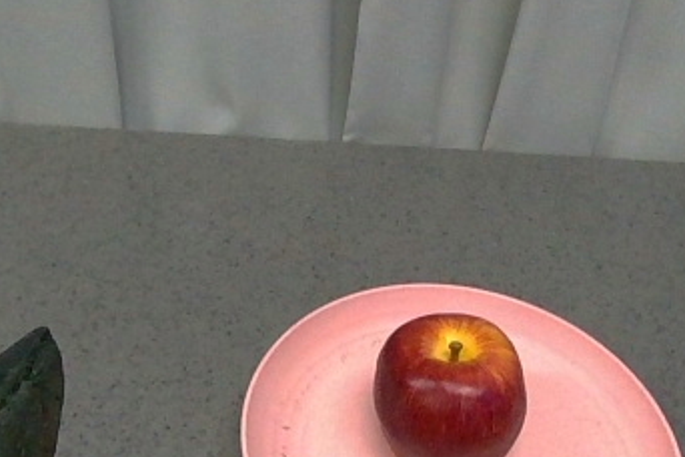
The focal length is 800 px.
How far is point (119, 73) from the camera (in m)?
0.710
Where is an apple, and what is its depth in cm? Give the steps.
Position in the image: (449, 397)
Opposite edges: (373, 398), (525, 398)
Apparent size = 525 - 373 = 152 px
Actual size ≈ 7.4 cm
Distance = focal length * actual size / apparent size = 800 * 7.4 / 152 = 38.9 cm
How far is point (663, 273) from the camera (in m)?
0.588
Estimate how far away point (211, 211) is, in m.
0.619
